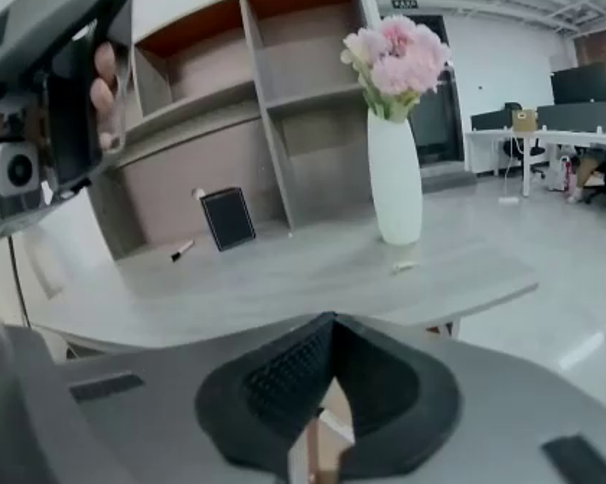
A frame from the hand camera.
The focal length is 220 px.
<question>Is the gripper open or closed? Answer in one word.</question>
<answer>Closed</answer>
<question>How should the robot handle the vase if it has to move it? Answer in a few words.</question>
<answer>Grip gently and keep it upright.</answer>
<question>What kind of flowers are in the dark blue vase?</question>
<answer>The vase is white, not dark blue, and it holds pink flowers.</answer>
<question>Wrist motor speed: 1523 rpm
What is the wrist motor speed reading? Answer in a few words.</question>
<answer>1523 rpm</answer>
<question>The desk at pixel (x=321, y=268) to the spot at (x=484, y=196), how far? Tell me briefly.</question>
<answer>approx 2802 mm</answer>
